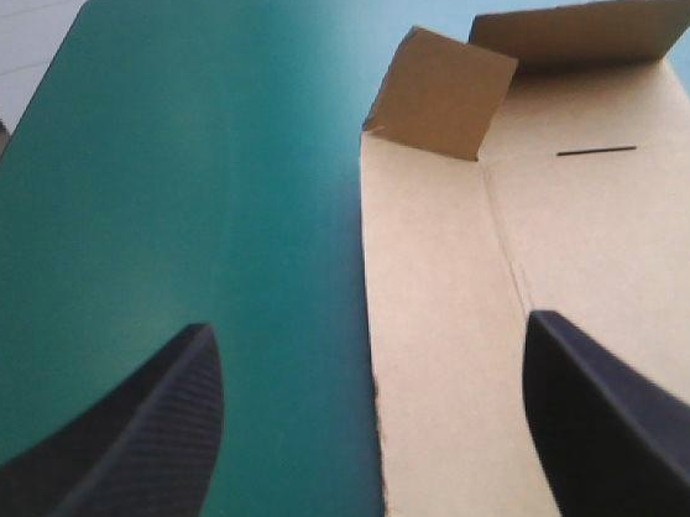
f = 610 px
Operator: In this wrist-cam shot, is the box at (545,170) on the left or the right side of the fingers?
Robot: Right
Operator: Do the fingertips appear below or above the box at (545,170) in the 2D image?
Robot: Below
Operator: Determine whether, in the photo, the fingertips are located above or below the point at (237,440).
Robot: Above
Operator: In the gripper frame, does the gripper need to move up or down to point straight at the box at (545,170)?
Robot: Down
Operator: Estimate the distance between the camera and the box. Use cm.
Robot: 46.3 cm
